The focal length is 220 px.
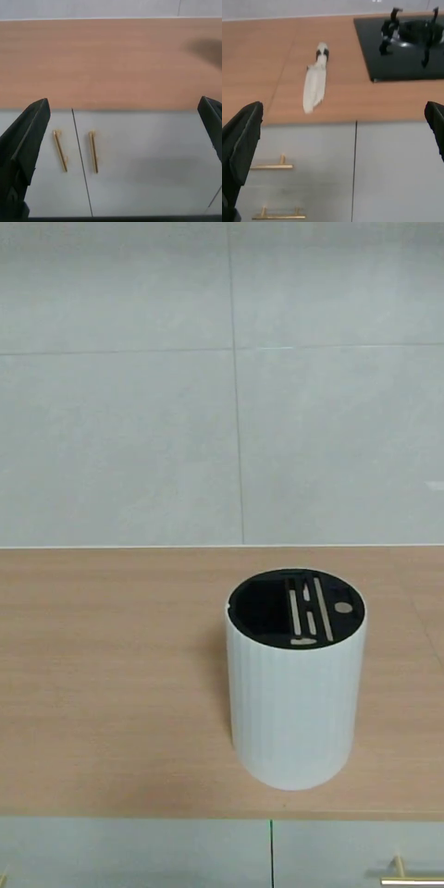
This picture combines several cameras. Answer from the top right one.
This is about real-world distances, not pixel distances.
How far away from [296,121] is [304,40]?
289 mm

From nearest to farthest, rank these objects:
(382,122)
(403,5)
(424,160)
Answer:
(382,122) < (424,160) < (403,5)

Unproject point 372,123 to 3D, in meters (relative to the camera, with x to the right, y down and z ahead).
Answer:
(0.072, 0.023, 0.398)

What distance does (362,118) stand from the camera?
0.382 meters

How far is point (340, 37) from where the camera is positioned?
1.887 ft

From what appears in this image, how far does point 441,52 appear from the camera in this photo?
513mm

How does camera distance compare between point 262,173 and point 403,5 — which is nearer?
point 262,173

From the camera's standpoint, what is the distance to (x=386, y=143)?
0.448 m

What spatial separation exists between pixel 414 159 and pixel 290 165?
28.2 centimetres

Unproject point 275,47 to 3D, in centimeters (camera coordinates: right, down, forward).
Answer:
(-15.0, -16.5, 55.7)

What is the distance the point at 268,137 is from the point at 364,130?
18.9cm

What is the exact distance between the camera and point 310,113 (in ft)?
1.231

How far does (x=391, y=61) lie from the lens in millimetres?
488

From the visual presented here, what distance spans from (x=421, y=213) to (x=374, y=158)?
332 millimetres

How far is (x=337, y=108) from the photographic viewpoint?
0.386 m

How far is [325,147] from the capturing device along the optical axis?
459 mm

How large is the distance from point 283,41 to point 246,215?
58.5 centimetres

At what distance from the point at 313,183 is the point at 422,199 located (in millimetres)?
333

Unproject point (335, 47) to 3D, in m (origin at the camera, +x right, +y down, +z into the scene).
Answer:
(0.006, -0.160, 0.544)

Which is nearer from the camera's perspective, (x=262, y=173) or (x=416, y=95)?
(x=416, y=95)

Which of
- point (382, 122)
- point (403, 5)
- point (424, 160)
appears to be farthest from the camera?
point (403, 5)

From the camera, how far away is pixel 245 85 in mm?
446

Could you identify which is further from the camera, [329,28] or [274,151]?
[329,28]
